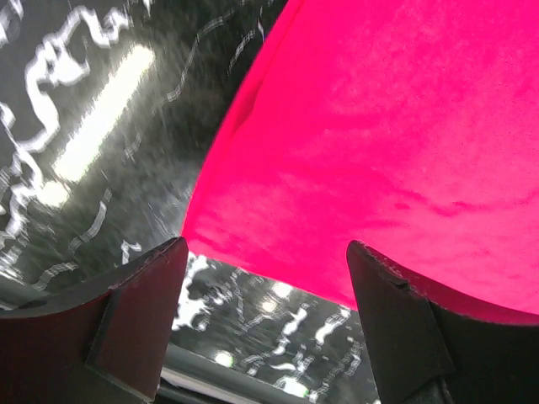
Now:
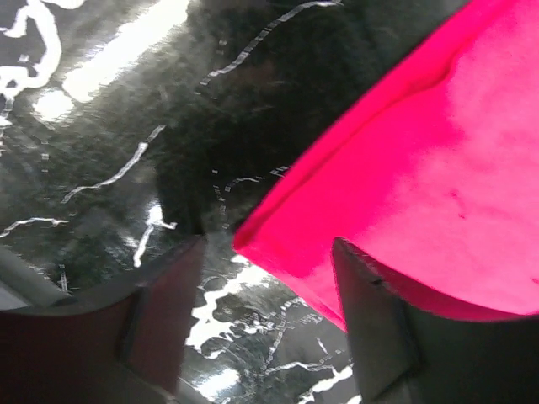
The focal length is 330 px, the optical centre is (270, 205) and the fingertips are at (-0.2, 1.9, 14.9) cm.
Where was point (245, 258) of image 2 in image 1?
[192, 253]
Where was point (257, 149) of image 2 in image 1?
[169, 185]
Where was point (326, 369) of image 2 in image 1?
[285, 314]
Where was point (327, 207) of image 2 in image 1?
[227, 205]
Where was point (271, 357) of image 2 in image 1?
[242, 316]
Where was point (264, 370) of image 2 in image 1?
[241, 328]
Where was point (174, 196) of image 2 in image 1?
[133, 227]
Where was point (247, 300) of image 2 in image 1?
[206, 280]
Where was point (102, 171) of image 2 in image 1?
[84, 226]
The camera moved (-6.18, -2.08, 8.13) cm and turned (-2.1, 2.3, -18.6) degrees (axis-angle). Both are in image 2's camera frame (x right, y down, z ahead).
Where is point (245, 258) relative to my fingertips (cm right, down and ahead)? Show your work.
Match in image 1: (192, 253)
Lens distortion: small
Corrected for the turn = (192, 253) rotated by (2.1, -2.3, 18.6) degrees = (169, 212)
Shift in x = 169 − 245 = -76 px
Pixels from centre = 169 − 270 = -101 px
Depth = (focal length × move right − pixels from centre × move ahead) / shift = (330 × (-6.18) − (-101) × 8.13) / (-76) = (-2039.4 − (-821.13)) / (-76) = -1218.27 / (-76) = 16.0 cm
Right of the camera = (x − centre x) × depth / focal length = (245 − 270) × 16.0 / 330 = -1.2 cm
Down from the camera = (y − centre y) × depth / focal length = (258 − 205) × 16.0 / 330 = 2.6 cm
Offset = (right, down, depth) − fingertips = (-1.2, 2.6, 16.0) − (-0.2, 1.9, 14.9) = (-1.0, 0.7, 1.1) cm
If I closed now, would that point be between the fingertips? maybe
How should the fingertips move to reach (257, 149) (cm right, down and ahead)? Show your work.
Match in image 1: (169, 185)
Lens distortion: small
Corrected for the turn = (169, 185) rotated by (2.1, -2.3, 18.6) degrees = (168, 139)
Shift in x = 168 − 257 = -89 px
Pixels from centre = 168 − 270 = -102 px
Depth = (focal length × move right − pixels from centre × move ahead) / shift = (330 × (-6.18) − (-102) × 8.13) / (-89) = (-2039.4 − (-829.26)) / (-89) = -1210.14 / (-89) = 13.6 cm
Right of the camera = (x − centre x) × depth / focal length = (257 − 270) × 13.6 / 330 = -0.5 cm
Down from the camera = (y − centre y) × depth / focal length = (149 − 205) × 13.6 / 330 = -2.3 cm
Offset = (right, down, depth) − fingertips = (-0.5, -2.3, 13.6) − (-0.2, 1.9, 14.9) = (-0.3, -4.2, -1.3) cm
If I closed now, would that point be between the fingertips? no
